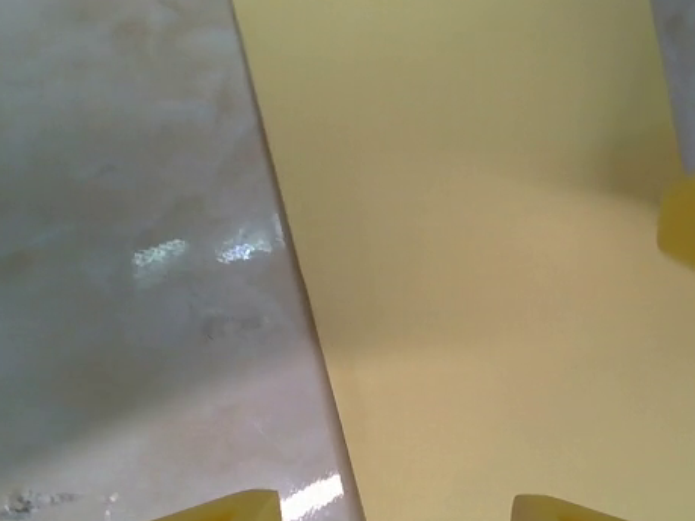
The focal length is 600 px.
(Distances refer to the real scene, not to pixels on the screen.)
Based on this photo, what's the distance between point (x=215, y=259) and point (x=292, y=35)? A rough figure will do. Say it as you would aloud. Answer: six centimetres
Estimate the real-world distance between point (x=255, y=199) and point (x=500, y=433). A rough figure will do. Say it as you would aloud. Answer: ten centimetres
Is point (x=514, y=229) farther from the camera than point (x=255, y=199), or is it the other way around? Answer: point (x=514, y=229)
